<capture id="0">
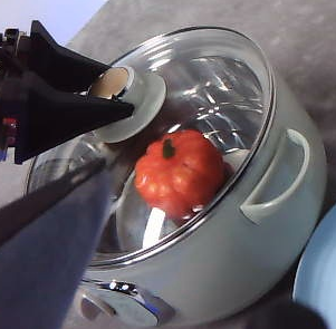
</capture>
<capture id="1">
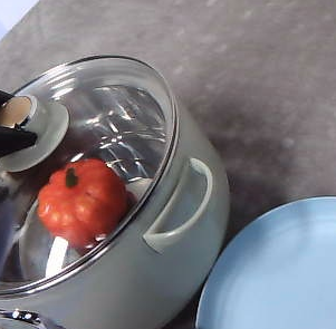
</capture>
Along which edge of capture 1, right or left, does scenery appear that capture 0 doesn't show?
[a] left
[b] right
[b]
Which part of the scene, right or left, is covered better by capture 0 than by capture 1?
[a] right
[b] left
[b]
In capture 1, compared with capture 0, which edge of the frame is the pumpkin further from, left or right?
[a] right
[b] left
[a]
